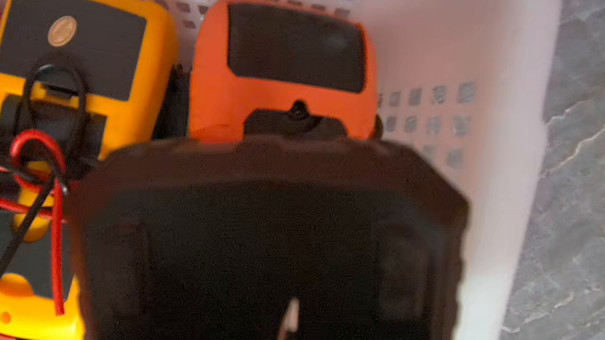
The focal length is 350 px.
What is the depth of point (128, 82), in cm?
14.2
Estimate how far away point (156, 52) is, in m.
0.146
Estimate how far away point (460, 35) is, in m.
0.117
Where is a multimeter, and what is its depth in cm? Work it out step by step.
Position in the image: (283, 65)
Edge pixels: (192, 70), (375, 70)
Size in pixels = 375 − 192 = 183 px
Real size ≈ 7.3 cm
Depth = focal length × real size ÷ size in pixels = 350 × 7.3 ÷ 183 = 14.0 cm
